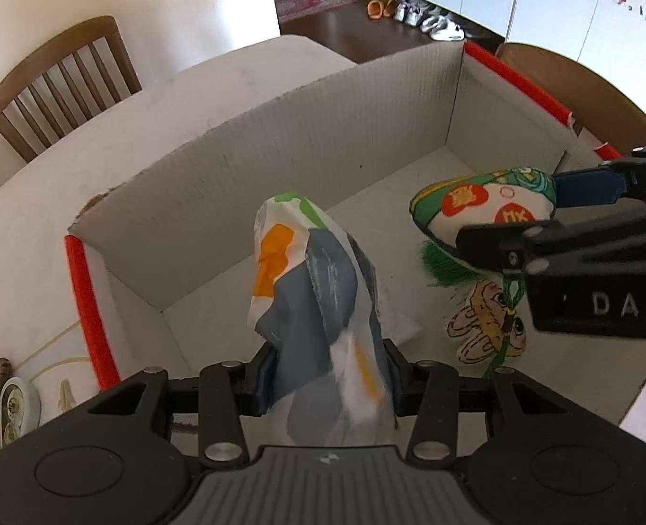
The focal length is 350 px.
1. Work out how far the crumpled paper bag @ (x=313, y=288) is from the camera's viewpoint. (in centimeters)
11.6 centimeters.
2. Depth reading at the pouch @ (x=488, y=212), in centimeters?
14.2 centimeters.
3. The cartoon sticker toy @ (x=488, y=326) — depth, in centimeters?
18.2 centimeters.
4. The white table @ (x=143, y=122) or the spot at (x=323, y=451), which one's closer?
The spot at (x=323, y=451).
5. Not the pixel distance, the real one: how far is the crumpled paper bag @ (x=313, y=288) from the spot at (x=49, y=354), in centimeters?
26.5 centimeters.
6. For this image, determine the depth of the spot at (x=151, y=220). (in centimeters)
17.9 centimeters.
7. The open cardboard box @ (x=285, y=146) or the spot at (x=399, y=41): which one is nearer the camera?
The open cardboard box @ (x=285, y=146).
